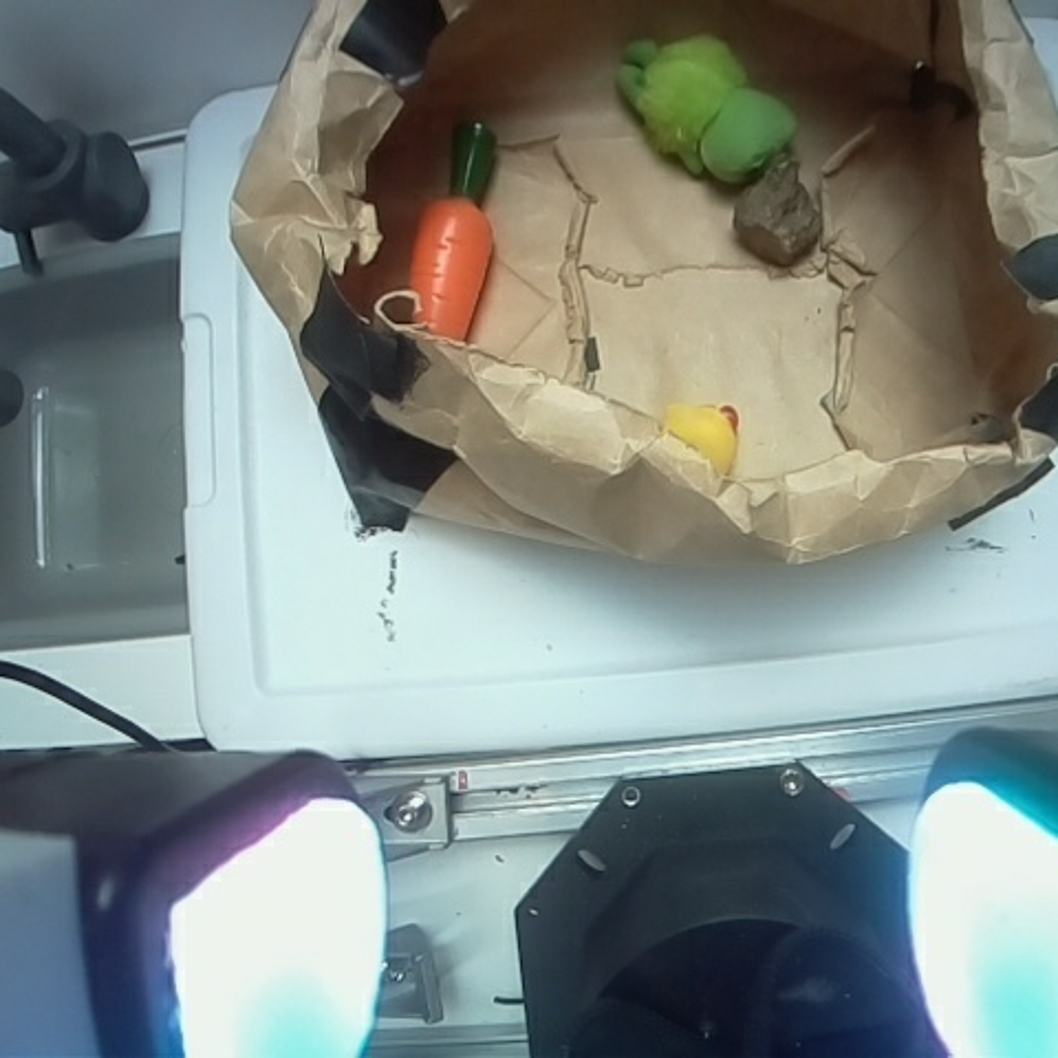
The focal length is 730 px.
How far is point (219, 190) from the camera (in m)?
0.318
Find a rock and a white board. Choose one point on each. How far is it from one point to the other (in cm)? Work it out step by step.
Rock: at (779, 217), depth: about 28.4 cm
White board: at (686, 627), depth: about 29.4 cm
Offset in the image plane: about 16.7 cm
Depth offset = 29.4 - 28.4 = 1.0 cm
Total distance = sqrt(offset in the image plane^2 + depth offset^2) = sqrt(16.7^2 + 1.0^2) = 16.7 cm
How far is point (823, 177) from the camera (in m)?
0.302
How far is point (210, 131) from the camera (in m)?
0.322
